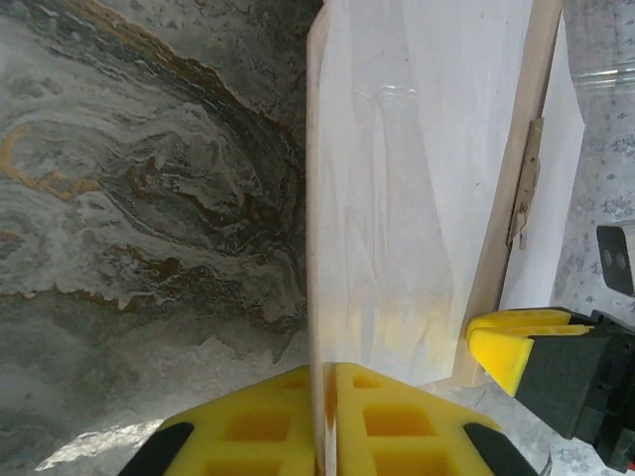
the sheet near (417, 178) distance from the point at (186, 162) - 5 inches
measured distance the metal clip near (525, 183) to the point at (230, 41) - 11 inches
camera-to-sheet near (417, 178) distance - 7 inches
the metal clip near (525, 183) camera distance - 12 inches
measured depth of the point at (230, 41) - 4 inches
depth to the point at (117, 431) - 3 inches
